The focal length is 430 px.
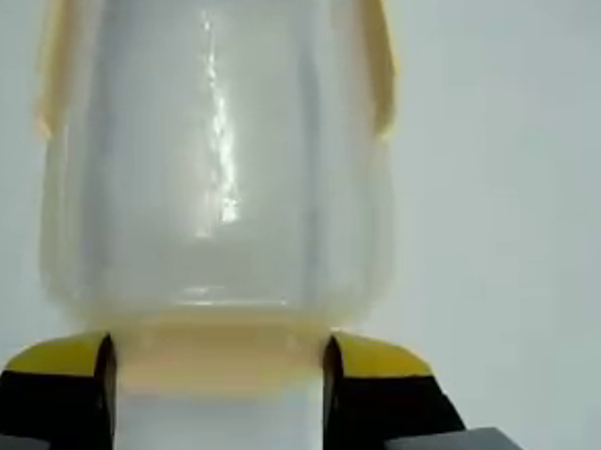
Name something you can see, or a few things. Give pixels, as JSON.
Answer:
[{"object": "clear plastic food container", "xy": [217, 111]}]

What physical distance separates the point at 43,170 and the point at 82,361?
13.1 centimetres

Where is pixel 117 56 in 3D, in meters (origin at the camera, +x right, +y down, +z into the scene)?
(-0.088, -0.081, 0.185)

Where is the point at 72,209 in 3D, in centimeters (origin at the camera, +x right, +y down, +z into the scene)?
(-9.6, -0.4, 16.6)

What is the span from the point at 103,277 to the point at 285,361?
8.3cm

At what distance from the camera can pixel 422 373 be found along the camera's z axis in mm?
93

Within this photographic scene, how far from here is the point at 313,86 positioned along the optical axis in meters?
0.195

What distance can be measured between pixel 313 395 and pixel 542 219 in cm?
17.2

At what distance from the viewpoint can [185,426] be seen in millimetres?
185

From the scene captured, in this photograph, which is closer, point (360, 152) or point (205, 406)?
point (205, 406)

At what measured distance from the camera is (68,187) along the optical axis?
169 millimetres

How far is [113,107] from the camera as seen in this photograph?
176 millimetres

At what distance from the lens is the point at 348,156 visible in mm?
210

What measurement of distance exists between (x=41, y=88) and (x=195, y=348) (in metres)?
0.154

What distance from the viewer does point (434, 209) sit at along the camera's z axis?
0.226m

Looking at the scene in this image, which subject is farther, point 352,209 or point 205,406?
point 352,209

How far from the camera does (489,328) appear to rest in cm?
22.8

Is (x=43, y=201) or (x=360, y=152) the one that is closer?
(x=43, y=201)
